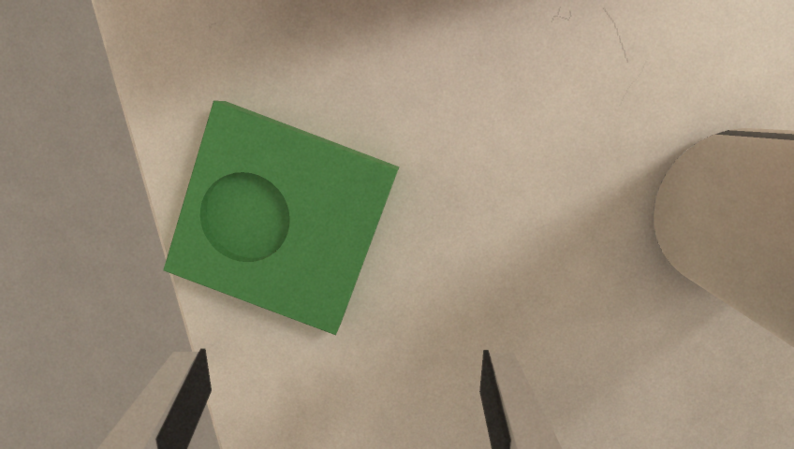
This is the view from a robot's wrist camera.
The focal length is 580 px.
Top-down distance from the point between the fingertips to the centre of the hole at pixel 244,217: 4.9 centimetres
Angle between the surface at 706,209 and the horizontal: 90°
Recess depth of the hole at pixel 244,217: 0.6 centimetres
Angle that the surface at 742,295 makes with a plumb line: 0°
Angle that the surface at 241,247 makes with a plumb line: 90°
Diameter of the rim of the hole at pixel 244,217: 3.0 centimetres
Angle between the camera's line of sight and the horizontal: 78°
